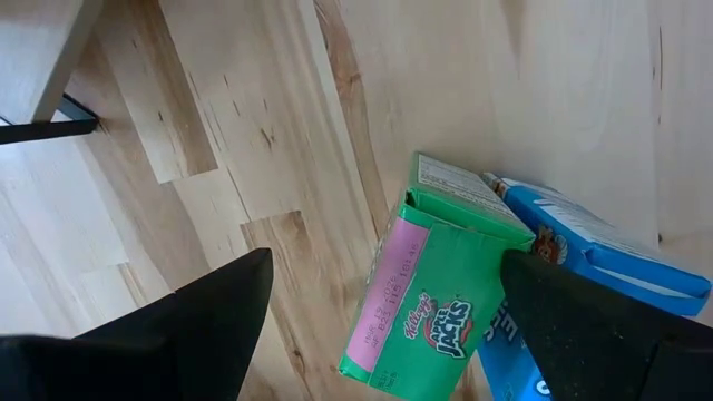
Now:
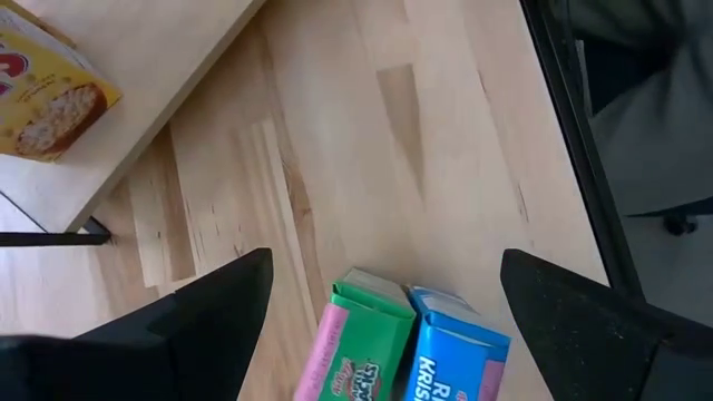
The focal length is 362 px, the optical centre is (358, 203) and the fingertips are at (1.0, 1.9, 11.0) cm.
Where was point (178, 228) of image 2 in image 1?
[184, 109]
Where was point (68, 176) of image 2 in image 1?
[12, 37]
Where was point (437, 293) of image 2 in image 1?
[541, 192]
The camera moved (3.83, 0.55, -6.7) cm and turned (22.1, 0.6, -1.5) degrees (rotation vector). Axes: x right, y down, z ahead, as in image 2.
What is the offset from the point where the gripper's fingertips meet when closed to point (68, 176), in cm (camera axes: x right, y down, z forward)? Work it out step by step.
Same point in image 1: (12, 37)
Lens distortion: small, but the point shifts too little to triangulate reliably
Depth by eye ≈ 25.8 cm
Right of the camera ≈ -21.0 cm
Down from the camera ≈ -2.0 cm
Offset = (right, down, depth) − fingertips = (-21.0, -2.0, 25.8) − (1.0, 1.9, 11.0) = (-22.0, -3.9, 14.8) cm
Would the fingertips close on that exact spot? no
